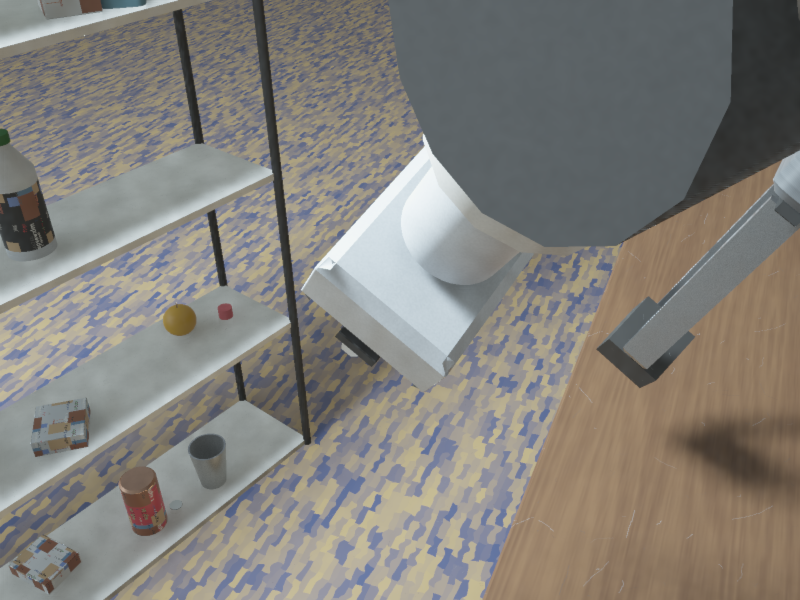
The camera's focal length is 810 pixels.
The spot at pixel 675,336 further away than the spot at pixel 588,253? no
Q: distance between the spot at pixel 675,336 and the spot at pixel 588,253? approximately 191.8 cm
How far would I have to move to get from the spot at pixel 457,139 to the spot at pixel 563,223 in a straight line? approximately 3.4 cm
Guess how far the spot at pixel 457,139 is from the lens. approximately 18.7 cm
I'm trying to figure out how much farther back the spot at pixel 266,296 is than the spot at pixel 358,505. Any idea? approximately 59.6 cm
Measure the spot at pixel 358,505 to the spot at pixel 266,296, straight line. approximately 77.3 cm
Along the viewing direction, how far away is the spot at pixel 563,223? approximately 17.0 cm
